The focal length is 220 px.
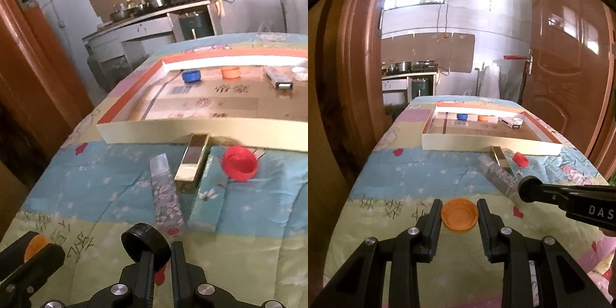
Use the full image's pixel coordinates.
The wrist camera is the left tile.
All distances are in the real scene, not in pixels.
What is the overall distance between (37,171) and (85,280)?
0.224 meters

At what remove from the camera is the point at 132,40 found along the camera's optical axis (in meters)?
1.846

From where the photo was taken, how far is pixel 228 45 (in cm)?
47.8

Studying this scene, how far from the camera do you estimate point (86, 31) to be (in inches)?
89.67

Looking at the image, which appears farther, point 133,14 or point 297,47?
point 133,14

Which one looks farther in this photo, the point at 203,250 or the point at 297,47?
the point at 297,47

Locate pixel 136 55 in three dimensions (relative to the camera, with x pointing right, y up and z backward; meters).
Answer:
(-0.178, 0.984, -1.975)

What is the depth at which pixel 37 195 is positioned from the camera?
0.855ft

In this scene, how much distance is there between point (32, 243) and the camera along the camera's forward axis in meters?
0.137

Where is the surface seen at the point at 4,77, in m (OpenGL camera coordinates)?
(-0.224, 0.127, -0.257)

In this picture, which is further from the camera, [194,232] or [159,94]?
[159,94]

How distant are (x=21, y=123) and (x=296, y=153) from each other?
36.5 centimetres

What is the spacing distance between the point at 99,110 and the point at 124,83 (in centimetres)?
11.4

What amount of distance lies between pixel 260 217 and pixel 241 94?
0.179 metres

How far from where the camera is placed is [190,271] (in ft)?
0.280

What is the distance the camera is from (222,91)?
0.279 m

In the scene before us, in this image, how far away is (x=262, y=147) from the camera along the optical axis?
0.186 m
